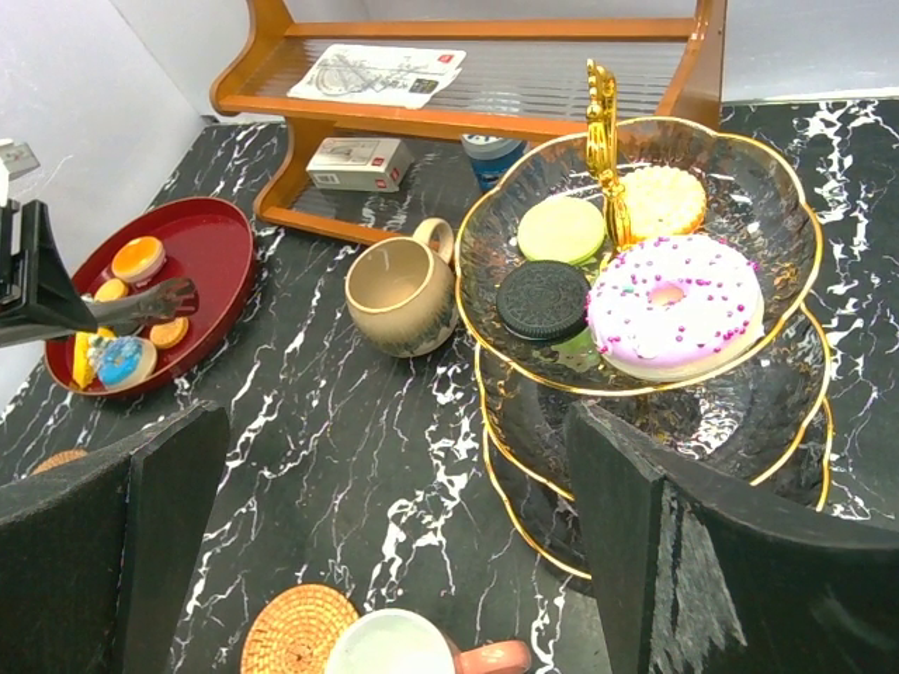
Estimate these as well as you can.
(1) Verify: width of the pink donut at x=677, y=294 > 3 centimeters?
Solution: yes
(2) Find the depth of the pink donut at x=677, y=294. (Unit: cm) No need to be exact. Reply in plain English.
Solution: I'd say 24 centimeters.
